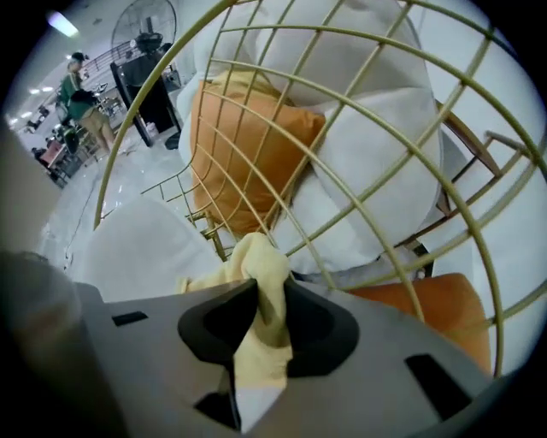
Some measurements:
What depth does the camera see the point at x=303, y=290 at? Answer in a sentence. It's roughly 3.4 inches from the lens.
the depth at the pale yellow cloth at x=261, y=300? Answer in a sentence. It's 4.1 inches away.
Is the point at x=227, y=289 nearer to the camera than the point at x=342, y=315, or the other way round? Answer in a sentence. Pretty sure it's the point at x=342, y=315.
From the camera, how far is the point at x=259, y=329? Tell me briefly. 3.9 inches from the camera.
